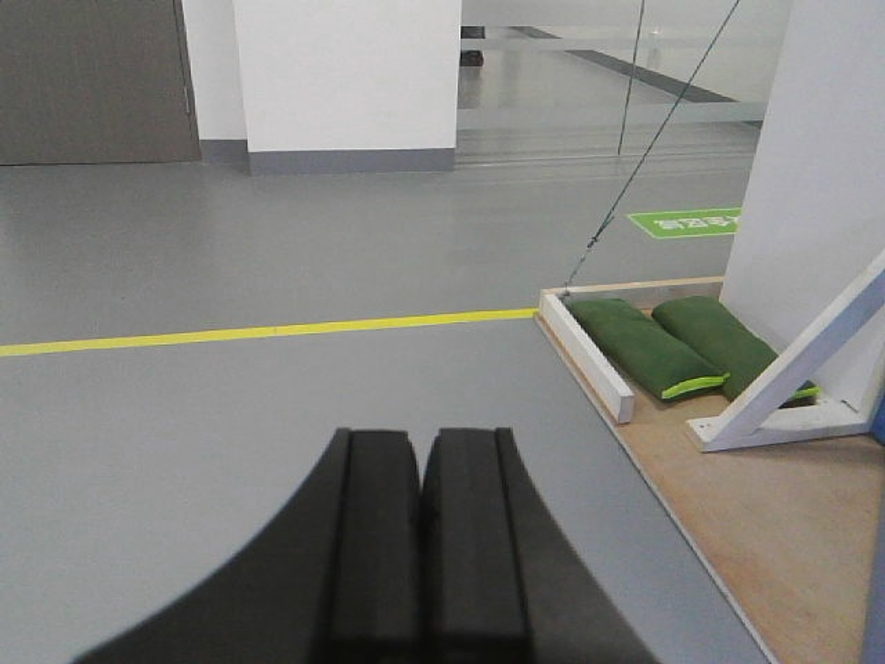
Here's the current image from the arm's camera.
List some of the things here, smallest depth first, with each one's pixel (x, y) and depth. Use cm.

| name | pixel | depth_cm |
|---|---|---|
| brown wooden board | [788, 531] | 125.0 |
| white wooden frame | [754, 418] | 142.3 |
| white wooden frame | [600, 382] | 158.4 |
| green sandbag | [660, 363] | 159.5 |
| white partition panel | [813, 216] | 159.7 |
| green sandbag | [704, 324] | 176.3 |
| white partition panel | [329, 75] | 294.0 |
| gray door | [82, 80] | 299.8 |

